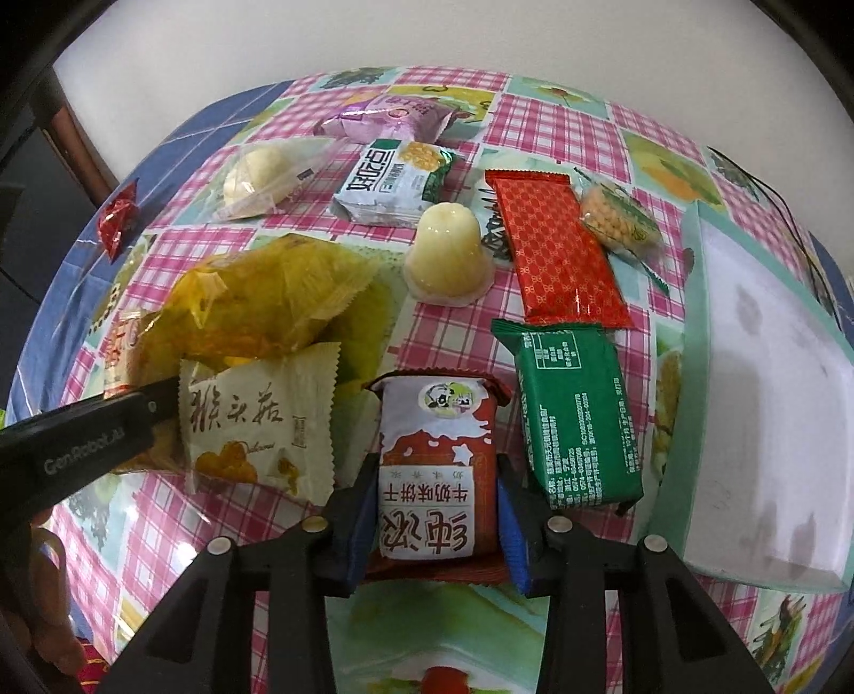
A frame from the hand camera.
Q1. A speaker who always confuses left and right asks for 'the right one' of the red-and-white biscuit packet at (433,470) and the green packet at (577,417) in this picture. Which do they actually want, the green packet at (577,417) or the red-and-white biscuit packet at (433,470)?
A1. the red-and-white biscuit packet

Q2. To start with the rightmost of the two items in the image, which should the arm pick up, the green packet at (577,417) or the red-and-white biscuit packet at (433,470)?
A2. the green packet

